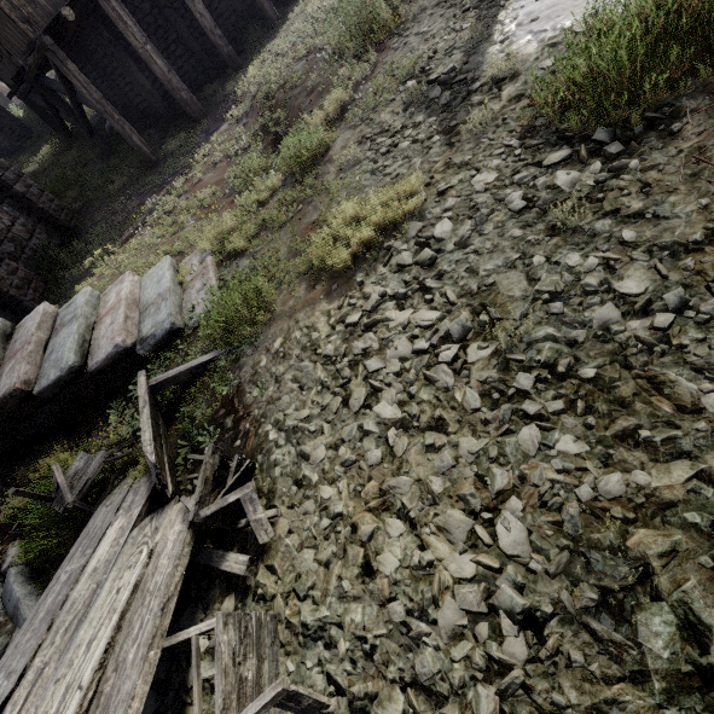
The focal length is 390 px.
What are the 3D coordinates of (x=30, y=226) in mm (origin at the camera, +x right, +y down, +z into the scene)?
(-9998, -3998, 11774)

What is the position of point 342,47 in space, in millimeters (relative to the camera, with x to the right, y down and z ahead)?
(-338, -7132, 8879)

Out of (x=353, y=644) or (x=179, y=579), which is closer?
(x=353, y=644)

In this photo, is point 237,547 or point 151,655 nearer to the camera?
point 151,655

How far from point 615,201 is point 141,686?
4901mm

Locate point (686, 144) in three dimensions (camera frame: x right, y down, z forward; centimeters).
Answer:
(269, -173, 316)

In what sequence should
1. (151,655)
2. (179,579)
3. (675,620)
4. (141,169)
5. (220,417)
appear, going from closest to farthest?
1. (675,620)
2. (151,655)
3. (179,579)
4. (220,417)
5. (141,169)

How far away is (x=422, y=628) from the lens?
2389mm

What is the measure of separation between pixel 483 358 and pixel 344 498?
1.59m

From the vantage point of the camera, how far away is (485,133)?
4.60 metres

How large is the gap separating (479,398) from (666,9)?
3.72 m

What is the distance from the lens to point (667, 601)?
194 cm

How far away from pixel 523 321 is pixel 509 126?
111 inches

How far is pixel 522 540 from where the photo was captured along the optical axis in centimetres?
237

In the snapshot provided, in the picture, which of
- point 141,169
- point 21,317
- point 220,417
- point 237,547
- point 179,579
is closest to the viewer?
point 179,579

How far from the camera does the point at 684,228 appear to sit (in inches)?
111

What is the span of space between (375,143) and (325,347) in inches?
143

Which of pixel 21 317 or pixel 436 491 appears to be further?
pixel 21 317

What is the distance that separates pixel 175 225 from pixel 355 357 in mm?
8349

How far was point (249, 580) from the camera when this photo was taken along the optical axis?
10.4 ft

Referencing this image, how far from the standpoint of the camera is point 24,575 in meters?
4.67

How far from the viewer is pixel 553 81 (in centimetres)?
416

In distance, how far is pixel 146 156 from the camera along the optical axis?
43.2 feet
